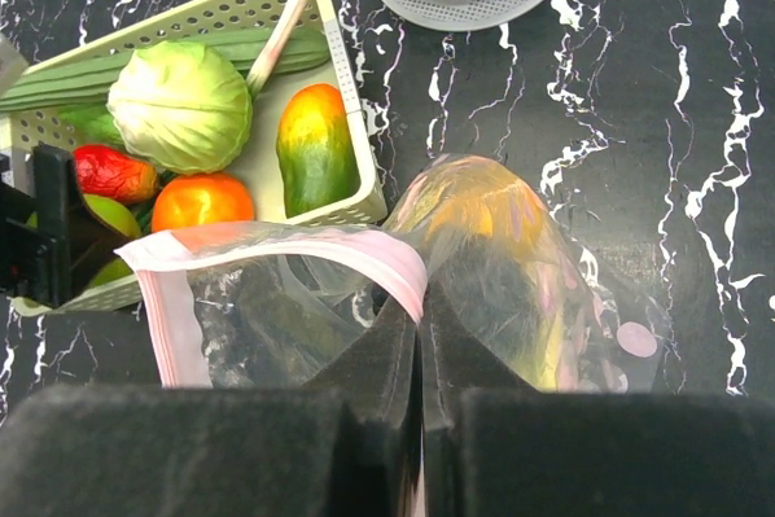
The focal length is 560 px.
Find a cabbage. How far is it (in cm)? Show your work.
Pixel: (179, 93)
Edge pixels: (157, 163), (208, 48)
Apparent size = √((208 − 157)² + (163 − 48)²) = 126 px
Actual size ≈ 9.2 cm
Distance = focal length × actual size / apparent size = 560 × 9.2 / 126 = 40.9 cm
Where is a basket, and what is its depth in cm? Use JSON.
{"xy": [244, 5], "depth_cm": 45.7}
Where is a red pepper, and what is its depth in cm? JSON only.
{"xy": [117, 178], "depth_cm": 47.3}
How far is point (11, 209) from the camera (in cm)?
32.5
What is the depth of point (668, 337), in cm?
39.9
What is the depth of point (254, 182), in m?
0.484
